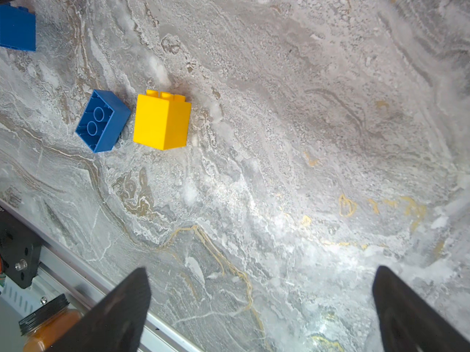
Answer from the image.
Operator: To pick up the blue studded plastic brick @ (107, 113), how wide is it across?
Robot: 4.0 cm
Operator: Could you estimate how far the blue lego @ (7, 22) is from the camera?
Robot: Around 26.1 cm.
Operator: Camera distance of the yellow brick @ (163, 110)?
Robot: 19.8 cm, roughly.
